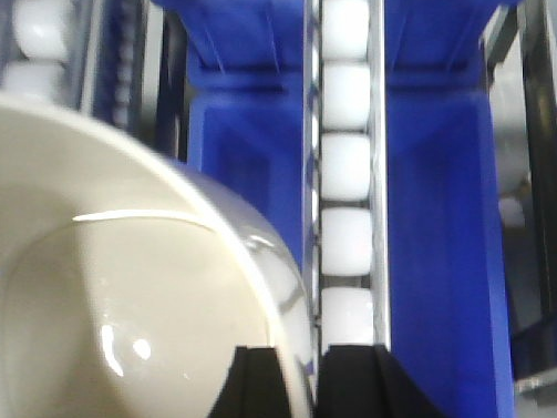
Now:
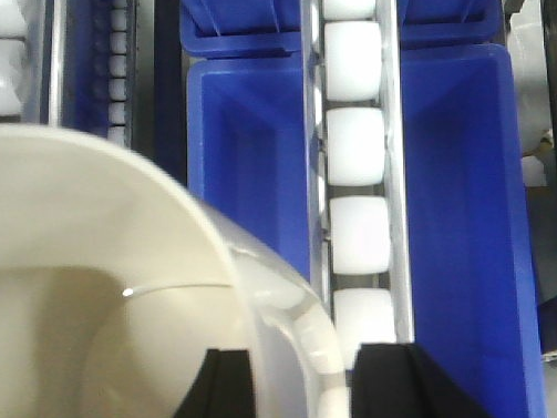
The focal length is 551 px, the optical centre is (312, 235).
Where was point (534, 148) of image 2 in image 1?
[513, 189]
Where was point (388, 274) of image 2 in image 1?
[369, 276]
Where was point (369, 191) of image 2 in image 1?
[356, 205]
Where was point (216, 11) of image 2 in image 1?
[221, 48]
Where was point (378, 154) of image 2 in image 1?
[364, 174]
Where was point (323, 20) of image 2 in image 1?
[322, 59]
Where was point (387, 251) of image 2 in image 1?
[369, 256]
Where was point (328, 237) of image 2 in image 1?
[318, 242]
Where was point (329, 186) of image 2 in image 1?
[321, 200]
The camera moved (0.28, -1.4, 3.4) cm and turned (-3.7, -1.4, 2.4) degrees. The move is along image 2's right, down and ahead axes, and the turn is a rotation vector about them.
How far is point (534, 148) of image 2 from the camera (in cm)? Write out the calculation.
Same point in image 1: (513, 189)
Lens distortion: small
With the camera's turn undone = (513, 189) rotated by (3.7, 1.4, -2.4) degrees = (527, 143)
Parallax in x = 527 - 534 = -7 px, too small to triangulate
Estimated depth ≈ 103.6 cm
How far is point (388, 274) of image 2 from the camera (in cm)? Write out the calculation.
Same point in image 1: (369, 276)
Lens distortion: small
With the camera's turn undone = (369, 276) rotated by (3.7, 1.4, -2.4) degrees = (383, 238)
Parallax in y = 238 - 274 = -36 px
Pixels from centre = 238 - 235 = 3 px
Depth = (focal length · move down - pixels from centre · move ahead) / parallax = (551 · (-1.4) - 3 · 3.4) / (-36) = (-771.4 - 10.2) / (-36) = -781.6 / (-36) = 21.7 cm
